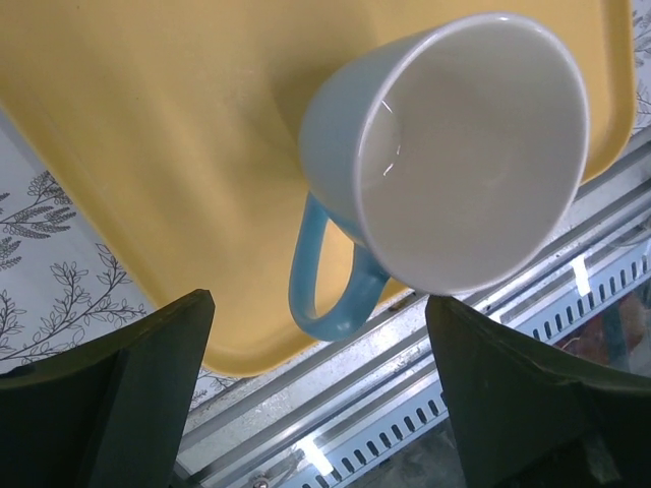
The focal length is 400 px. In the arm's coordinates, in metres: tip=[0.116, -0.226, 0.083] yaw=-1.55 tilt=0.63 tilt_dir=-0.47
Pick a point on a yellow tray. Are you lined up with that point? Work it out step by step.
Yellow tray: at (153, 153)
Spot straight below the gripper: (318, 299)
Error right in the image ≈ -0.056 m
Error up in the image ≈ 0.049 m
Image right, in the arm's axes = (cos(yaw), sin(yaw)) = (cos(-1.55), sin(-1.55)) = (0.021, -1.000)
Image up, in the arm's axes = (-sin(yaw), cos(yaw)) = (1.000, 0.021)
Move = error right × image right + error up × image up = -0.056 × (0.021, -1.000) + 0.049 × (1.000, 0.021) = (0.048, 0.057) m
Goal = tip + move = (0.116, -0.226) + (0.048, 0.057) = (0.164, -0.169) m
Length of the move = √(0.048² + 0.057²) = 0.075 m
Lined up (within 0.02 m)? 0.075 ≥ 0.02, so no
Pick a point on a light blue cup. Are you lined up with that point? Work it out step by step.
Light blue cup: at (458, 153)
Spot straight below the gripper: (318, 299)
Error right in the image ≈ 0.069 m
Error up in the image ≈ 0.051 m
Image right, in the arm's axes = (cos(yaw), sin(yaw)) = (cos(-1.55), sin(-1.55)) = (0.021, -1.000)
Image up, in the arm's axes = (-sin(yaw), cos(yaw)) = (1.000, 0.021)
Move = error right × image right + error up × image up = 0.069 × (0.021, -1.000) + 0.051 × (1.000, 0.021) = (0.052, -0.068) m
Goal = tip + move = (0.116, -0.226) + (0.052, -0.068) = (0.168, -0.294) m
Length of the move = √(0.052² + (-0.068)²) = 0.086 m
Lined up (within 0.02 m)? 0.086 ≥ 0.02, so no
